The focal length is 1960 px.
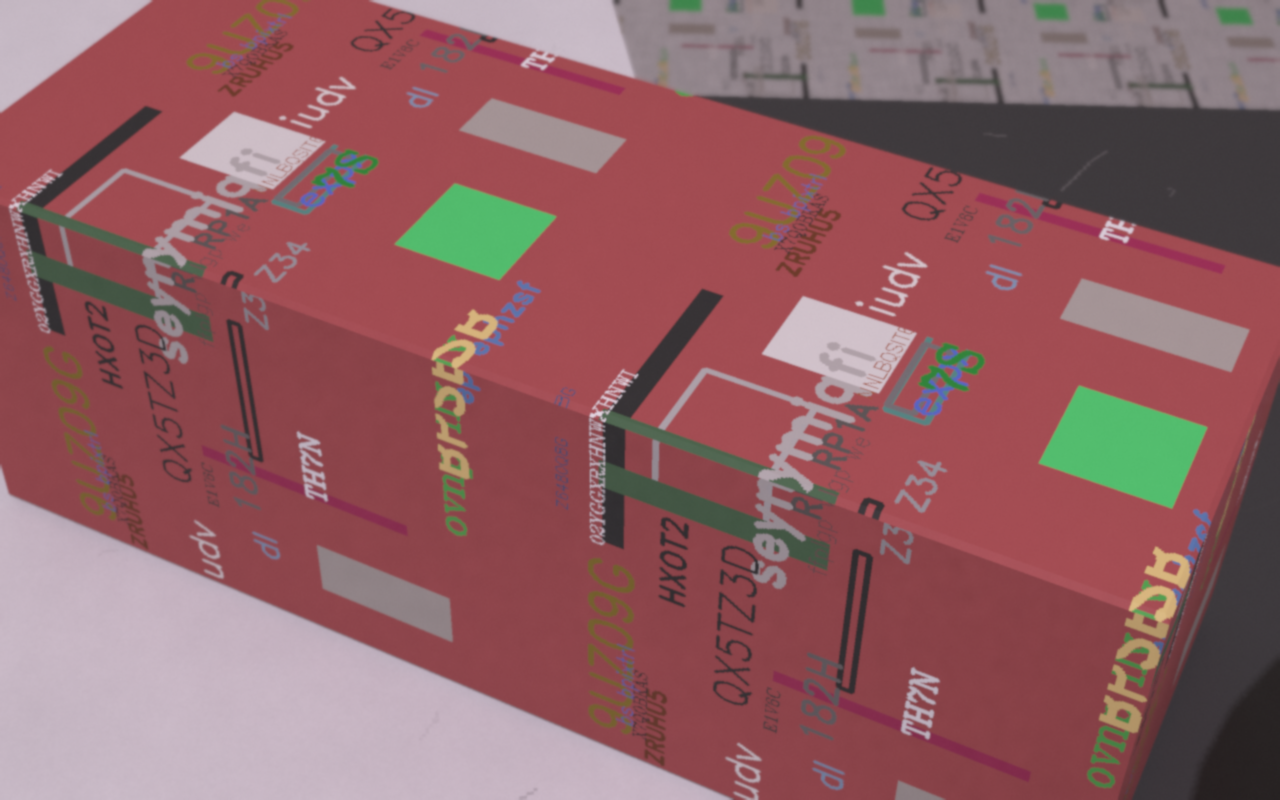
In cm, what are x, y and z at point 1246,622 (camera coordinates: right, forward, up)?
(10.1, 32.5, -3.7)

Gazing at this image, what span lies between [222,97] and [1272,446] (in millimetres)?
196

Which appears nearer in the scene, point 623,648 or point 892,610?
point 892,610

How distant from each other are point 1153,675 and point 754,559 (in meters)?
0.053

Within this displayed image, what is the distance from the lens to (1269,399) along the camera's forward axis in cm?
28.3

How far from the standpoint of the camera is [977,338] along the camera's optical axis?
0.267 metres

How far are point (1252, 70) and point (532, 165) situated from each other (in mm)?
1892

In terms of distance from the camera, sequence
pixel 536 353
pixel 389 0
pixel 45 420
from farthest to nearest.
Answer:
pixel 389 0, pixel 45 420, pixel 536 353

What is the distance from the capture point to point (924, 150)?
42.4cm

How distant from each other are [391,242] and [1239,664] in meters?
0.153

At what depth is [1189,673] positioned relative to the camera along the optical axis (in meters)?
0.317

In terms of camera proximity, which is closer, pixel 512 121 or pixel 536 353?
pixel 536 353

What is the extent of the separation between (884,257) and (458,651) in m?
0.090

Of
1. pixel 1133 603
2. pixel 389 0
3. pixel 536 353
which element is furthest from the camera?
pixel 389 0

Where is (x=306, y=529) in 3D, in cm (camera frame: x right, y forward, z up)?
(-5.1, 30.2, -2.0)

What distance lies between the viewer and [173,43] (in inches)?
12.56

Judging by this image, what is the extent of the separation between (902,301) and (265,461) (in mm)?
99

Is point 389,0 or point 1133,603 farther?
point 389,0

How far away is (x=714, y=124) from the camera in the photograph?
304mm

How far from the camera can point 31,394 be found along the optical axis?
315mm

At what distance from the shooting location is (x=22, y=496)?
13.24 inches

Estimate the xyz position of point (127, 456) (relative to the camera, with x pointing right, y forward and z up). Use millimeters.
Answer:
(-82, 313, -9)

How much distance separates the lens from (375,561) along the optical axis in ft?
0.980
